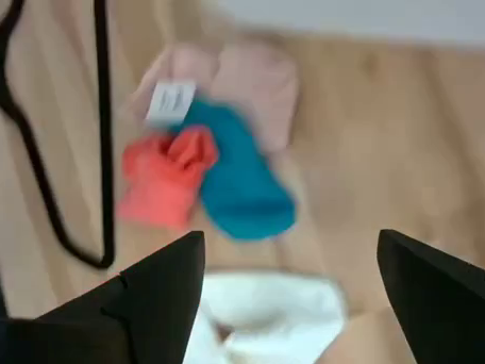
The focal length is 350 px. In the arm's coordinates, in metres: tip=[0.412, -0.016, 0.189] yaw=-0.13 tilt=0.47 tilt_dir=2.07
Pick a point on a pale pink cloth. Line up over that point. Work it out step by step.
Pale pink cloth: at (232, 79)
Going straight down, the gripper lands at: (346, 217)
Offset right in the image: about -0.102 m
Offset up in the image: about 0.127 m
Image right, in the arm's axes = (cos(yaw), sin(yaw)) = (cos(-0.13), sin(-0.13)) = (0.992, -0.130)
Image up, in the arm's axes = (-sin(yaw), cos(yaw)) = (0.130, 0.992)
Move = offset right * image right + offset up * image up = -0.102 * (0.992, -0.130) + 0.127 * (0.130, 0.992) = (-0.085, 0.139) m
Target = tip + move = (0.412, -0.016) + (-0.085, 0.139) = (0.327, 0.123) m
Length of the move = sqrt((-0.085)^2 + 0.139^2) = 0.163 m
Lined up to begin with (within 0.02 m)? 0.163 >= 0.02, so no
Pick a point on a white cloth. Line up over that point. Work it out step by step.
White cloth: at (267, 320)
Going straight down, the gripper lands at: (346, 217)
Offset right in the image: about -0.069 m
Offset up in the image: about -0.094 m
Image right, in the arm's axes = (cos(yaw), sin(yaw)) = (cos(-0.13), sin(-0.13)) = (0.992, -0.130)
Image up, in the arm's axes = (-sin(yaw), cos(yaw)) = (0.130, 0.992)
Move = offset right * image right + offset up * image up = -0.069 * (0.992, -0.130) + (-0.094) * (0.130, 0.992) = (-0.081, -0.084) m
Target = tip + move = (0.412, -0.016) + (-0.081, -0.084) = (0.331, -0.100) m
Length of the move = sqrt((-0.081)^2 + (-0.084)^2) = 0.117 m
Lined up to begin with (within 0.02 m)? 0.117 >= 0.02, so no
